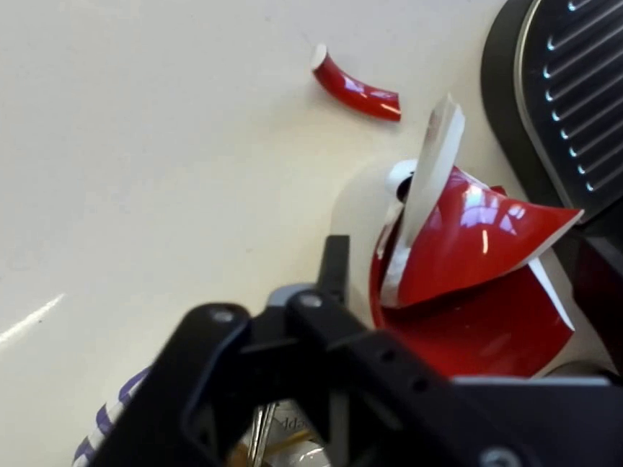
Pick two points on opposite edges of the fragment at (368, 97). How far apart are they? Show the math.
Real size ~ 5.5 cm
Edge pixels: (312, 60), (400, 118)
Size in pixels = sqrt((400 - 312)**2 + (118 - 60)**2) = 105 px
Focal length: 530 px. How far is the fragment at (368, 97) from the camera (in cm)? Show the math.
Distance from the camera = focal length * real size / size in pixels = 530 * 5.5 / 105 = 27.8 cm
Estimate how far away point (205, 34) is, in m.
0.253
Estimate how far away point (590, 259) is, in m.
0.153
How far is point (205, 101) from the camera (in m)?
0.258
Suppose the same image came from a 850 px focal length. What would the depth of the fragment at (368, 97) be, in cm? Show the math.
Distance from the camera = focal length * real size / size in pixels = 850 * 5.5 / 105 = 44.5 cm
